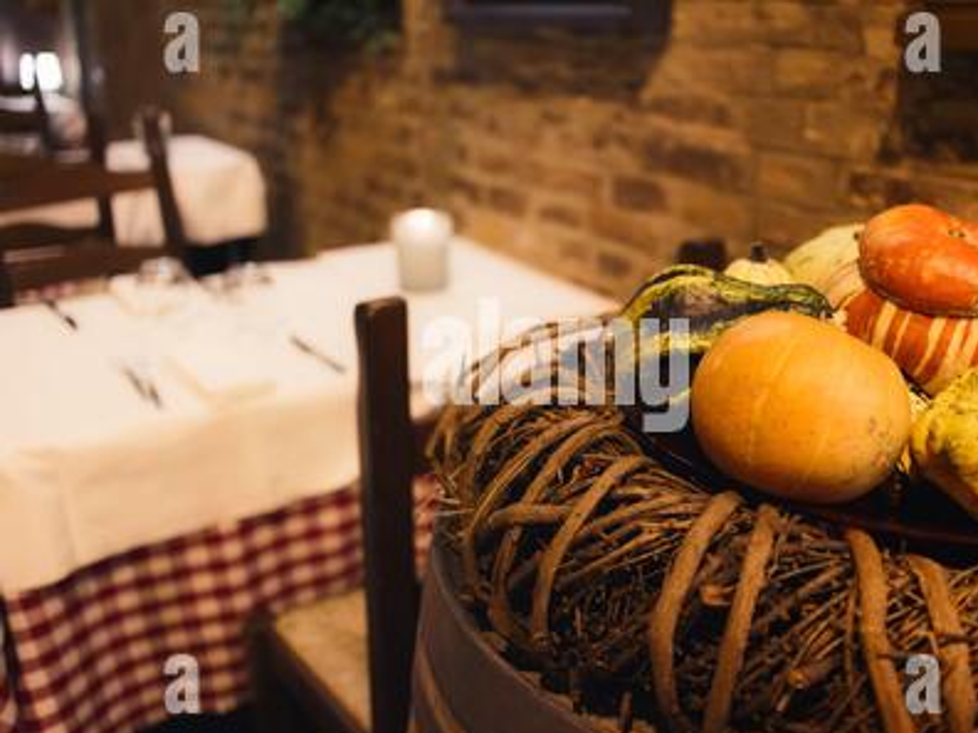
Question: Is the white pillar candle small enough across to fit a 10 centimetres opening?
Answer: Yes

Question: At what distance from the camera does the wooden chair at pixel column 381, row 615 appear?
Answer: 157 centimetres, roughly.

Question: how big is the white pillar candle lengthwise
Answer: My estimate is 11 centimetres.

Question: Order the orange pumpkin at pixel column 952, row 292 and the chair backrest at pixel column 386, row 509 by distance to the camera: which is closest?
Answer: The orange pumpkin is nearer the lens.

